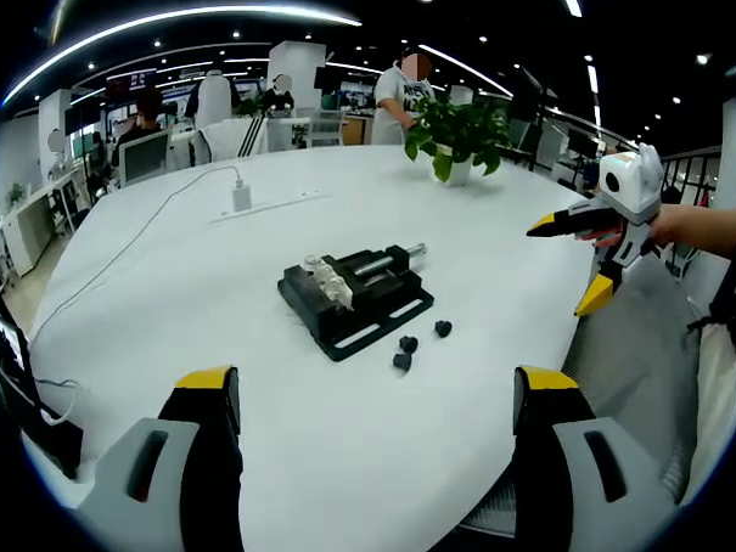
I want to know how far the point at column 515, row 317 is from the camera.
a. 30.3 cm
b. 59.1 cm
a

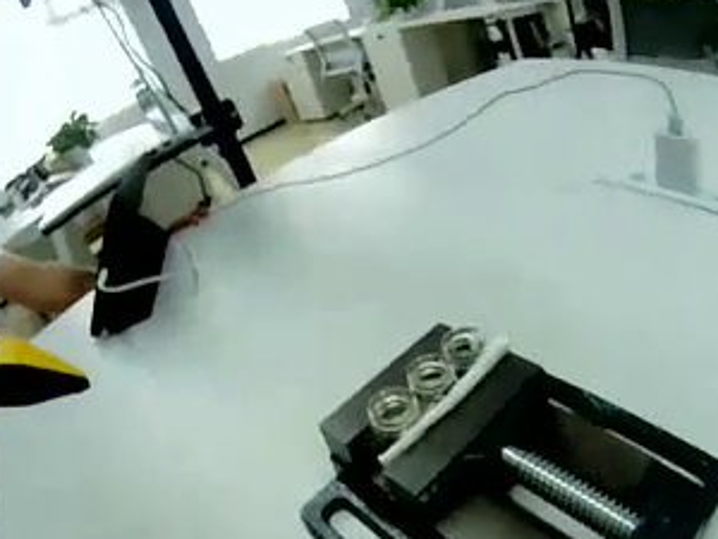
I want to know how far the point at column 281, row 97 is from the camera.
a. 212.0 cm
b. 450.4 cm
b

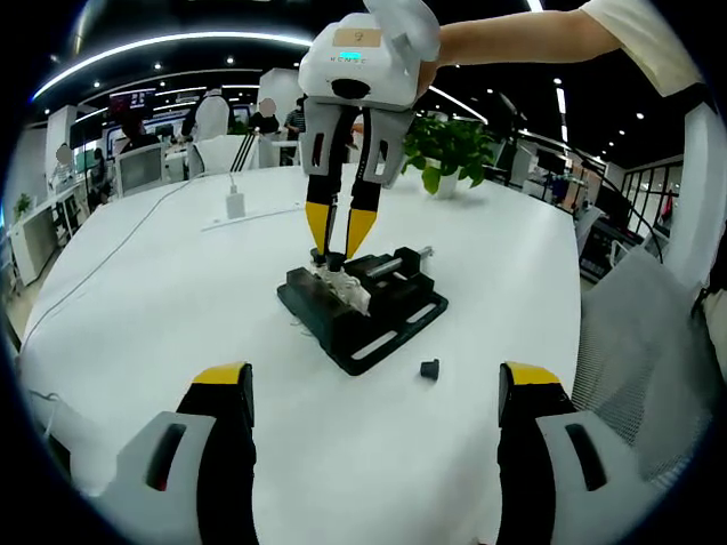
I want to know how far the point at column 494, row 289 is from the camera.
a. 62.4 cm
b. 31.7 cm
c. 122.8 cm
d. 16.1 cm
b

